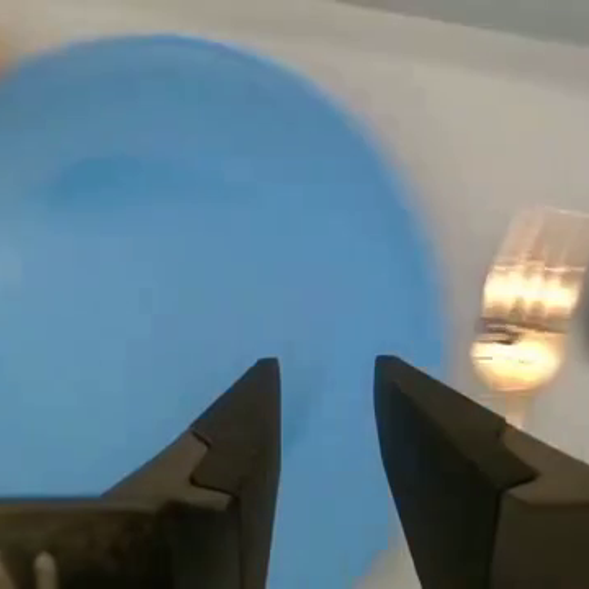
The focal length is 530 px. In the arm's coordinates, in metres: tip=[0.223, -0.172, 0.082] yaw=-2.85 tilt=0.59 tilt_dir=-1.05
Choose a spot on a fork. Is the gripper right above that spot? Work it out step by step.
Fork: pixel (532, 287)
Spot straight below the gripper: (345, 390)
Gap right in the image ~ 0.066 m
Gap up in the image ~ 0.036 m
Image right, in the arm's axes = (cos(yaw), sin(yaw)) = (cos(-2.85), sin(-2.85)) = (-0.958, -0.287)
Image up, in the arm's axes = (-sin(yaw), cos(yaw)) = (0.287, -0.958)
Move = gap right * image right + gap up * image up = 0.066 * (-0.958, -0.287) + 0.036 * (0.287, -0.958) = (-0.053, -0.053) m
Goal = tip + move = (0.223, -0.172) + (-0.053, -0.053) = (0.170, -0.225) m
Distance to move = sqrt((-0.053)**2 + (-0.053)**2) = 0.075 m
Lined up (within 0.02 m)? 0.075 >= 0.02, so no
